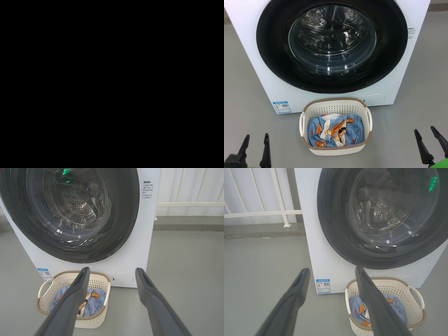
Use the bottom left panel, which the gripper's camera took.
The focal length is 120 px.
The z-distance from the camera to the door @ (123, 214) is 34 centimetres.
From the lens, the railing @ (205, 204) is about 103 centimetres away.
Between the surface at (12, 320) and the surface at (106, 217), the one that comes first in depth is the surface at (106, 217).
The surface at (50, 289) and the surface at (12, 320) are 23 centimetres apart.
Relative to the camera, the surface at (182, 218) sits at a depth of 119 centimetres.
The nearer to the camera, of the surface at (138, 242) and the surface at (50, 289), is the surface at (138, 242).
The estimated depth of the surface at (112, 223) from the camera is 38 centimetres.
